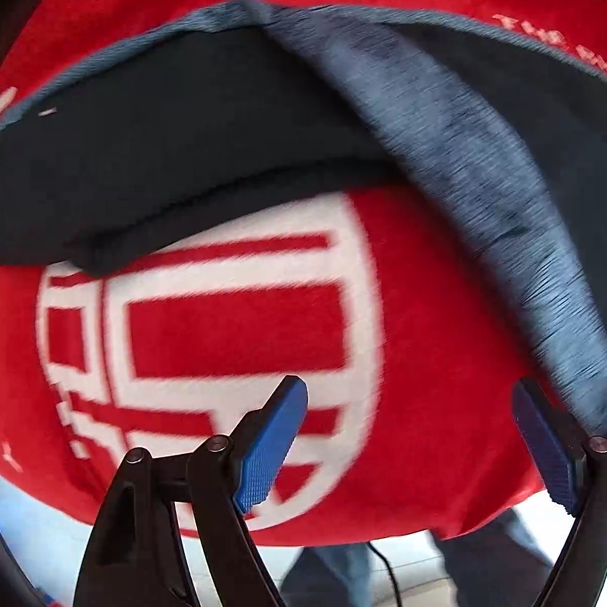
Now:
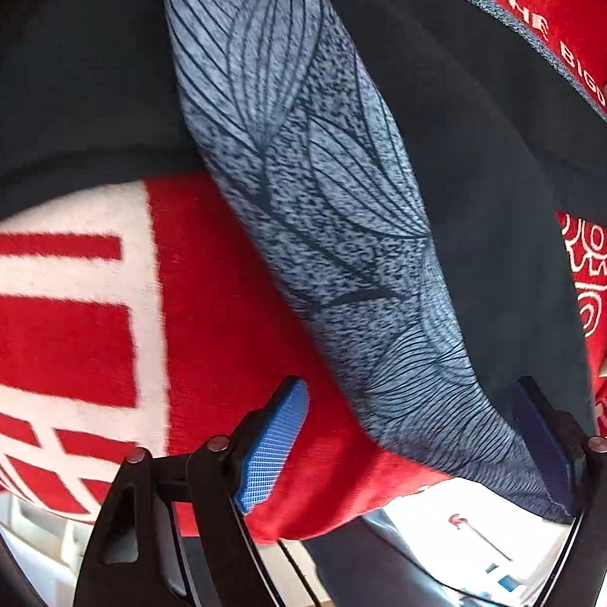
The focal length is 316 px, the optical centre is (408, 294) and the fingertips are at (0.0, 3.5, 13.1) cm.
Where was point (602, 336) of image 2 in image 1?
out of view
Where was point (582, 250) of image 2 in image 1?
out of view
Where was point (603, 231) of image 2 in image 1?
out of view
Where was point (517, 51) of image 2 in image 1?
[553, 67]
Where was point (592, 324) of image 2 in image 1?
out of view
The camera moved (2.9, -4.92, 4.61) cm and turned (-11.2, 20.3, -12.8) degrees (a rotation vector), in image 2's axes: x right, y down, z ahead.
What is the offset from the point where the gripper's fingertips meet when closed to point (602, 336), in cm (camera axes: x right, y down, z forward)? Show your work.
Same point in image 1: out of view, so can't triangulate
Estimated depth: about 29.5 cm
Right of the camera: about 21.1 cm
Down from the camera: about 4.6 cm
From the fingertips = (right, down, depth) - fingertips = (21.1, 4.6, 29.5) - (0.0, 3.5, 13.1) = (21.1, 1.1, 16.4) cm
Would closing now pinch that exact spot? no
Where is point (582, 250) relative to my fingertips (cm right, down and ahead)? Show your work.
Same point in image 1: out of view, so can't triangulate
Estimated depth: about 22.4 cm
Right of the camera: about 13.9 cm
Down from the camera: about -3.5 cm
From the fingertips = (right, down, depth) - fingertips = (13.9, -3.5, 22.4) - (0.0, 3.5, 13.1) = (13.9, -7.0, 9.3) cm
Would closing now pinch that exact spot? no
